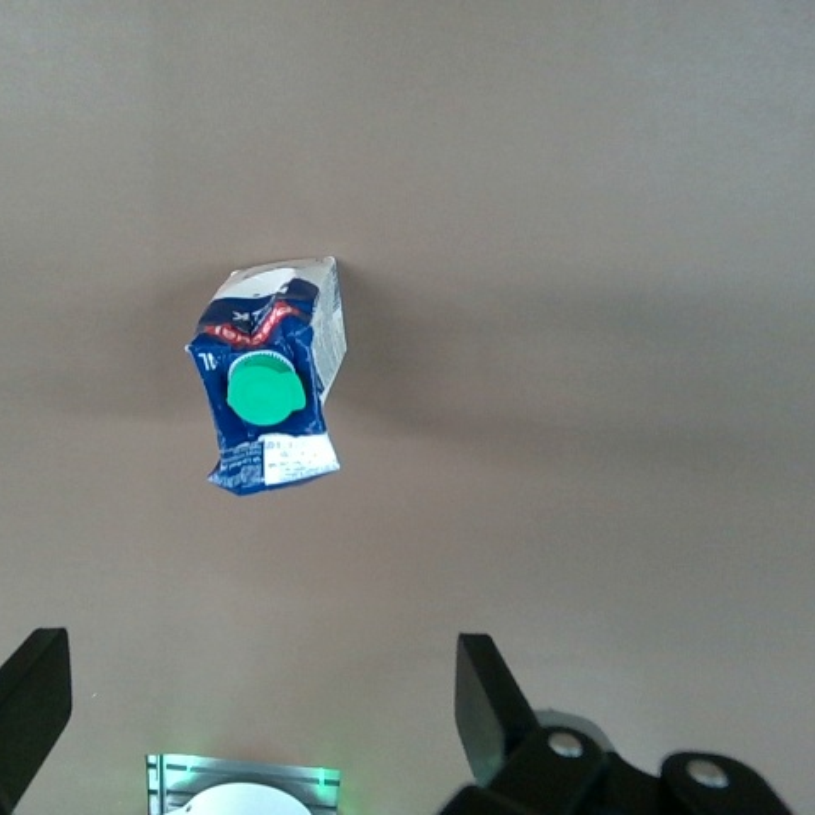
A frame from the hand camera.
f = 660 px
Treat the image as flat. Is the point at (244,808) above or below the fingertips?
In the image, the point at (244,808) is below the fingertips.
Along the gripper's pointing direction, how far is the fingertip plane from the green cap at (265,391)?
It's 13.4 centimeters.
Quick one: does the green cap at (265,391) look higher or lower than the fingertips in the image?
In the image, the green cap at (265,391) appears higher than the fingertips.
